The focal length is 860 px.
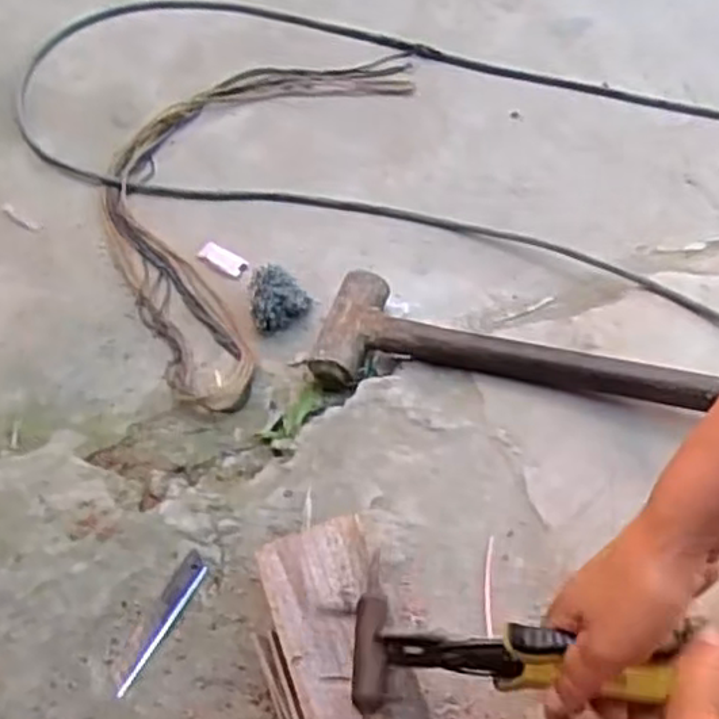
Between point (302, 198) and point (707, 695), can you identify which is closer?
point (707, 695)

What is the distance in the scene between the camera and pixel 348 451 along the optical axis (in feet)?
2.076

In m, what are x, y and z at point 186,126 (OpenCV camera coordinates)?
(-0.168, -0.225, 0.837)

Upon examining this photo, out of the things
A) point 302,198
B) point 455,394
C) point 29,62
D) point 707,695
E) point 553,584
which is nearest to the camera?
point 707,695

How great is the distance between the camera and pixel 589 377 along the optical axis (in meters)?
0.632

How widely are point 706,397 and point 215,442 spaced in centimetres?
36.4

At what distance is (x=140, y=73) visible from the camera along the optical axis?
88.6 cm

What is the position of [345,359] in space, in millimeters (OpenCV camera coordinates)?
(-11, 0, 670)

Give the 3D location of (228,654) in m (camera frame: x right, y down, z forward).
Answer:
(-0.086, 0.194, 0.564)

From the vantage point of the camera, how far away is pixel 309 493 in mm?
616

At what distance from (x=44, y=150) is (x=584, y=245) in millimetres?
515

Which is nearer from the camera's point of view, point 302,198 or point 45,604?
point 45,604

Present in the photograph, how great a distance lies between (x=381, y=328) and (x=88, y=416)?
0.246 metres

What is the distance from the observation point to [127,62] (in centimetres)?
89.1

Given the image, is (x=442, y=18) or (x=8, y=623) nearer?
(x=8, y=623)

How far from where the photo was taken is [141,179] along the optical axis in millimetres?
809

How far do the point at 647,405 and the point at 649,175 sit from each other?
275 millimetres

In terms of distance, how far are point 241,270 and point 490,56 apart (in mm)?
345

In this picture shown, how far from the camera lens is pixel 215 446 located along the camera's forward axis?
67.2cm

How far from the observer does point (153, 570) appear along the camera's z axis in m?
0.592

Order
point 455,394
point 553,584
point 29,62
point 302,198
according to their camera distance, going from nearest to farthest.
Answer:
point 553,584 < point 455,394 < point 302,198 < point 29,62

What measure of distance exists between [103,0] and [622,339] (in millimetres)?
674

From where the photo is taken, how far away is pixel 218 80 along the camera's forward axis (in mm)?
868
